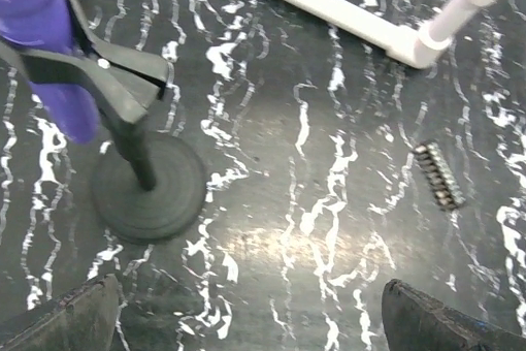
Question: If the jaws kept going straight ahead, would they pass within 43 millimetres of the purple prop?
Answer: no

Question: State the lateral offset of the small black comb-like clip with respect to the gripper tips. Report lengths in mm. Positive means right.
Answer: 185

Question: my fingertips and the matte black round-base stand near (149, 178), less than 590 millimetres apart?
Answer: yes

